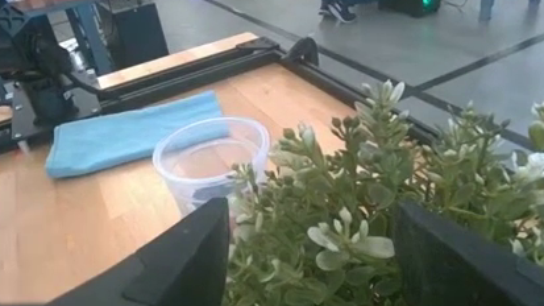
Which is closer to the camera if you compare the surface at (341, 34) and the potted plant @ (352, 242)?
the potted plant @ (352, 242)
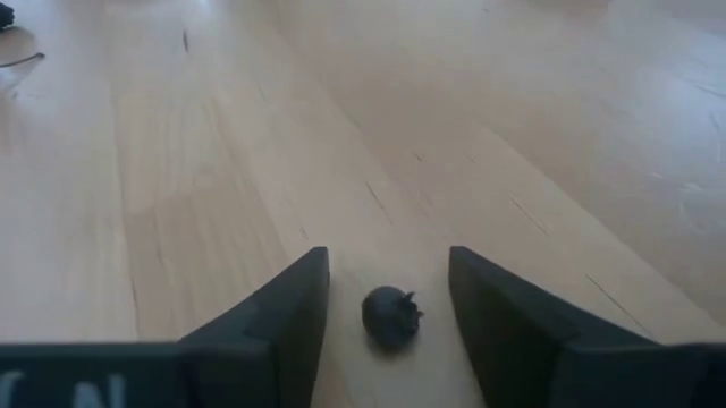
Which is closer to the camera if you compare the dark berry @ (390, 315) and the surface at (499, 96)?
the dark berry @ (390, 315)
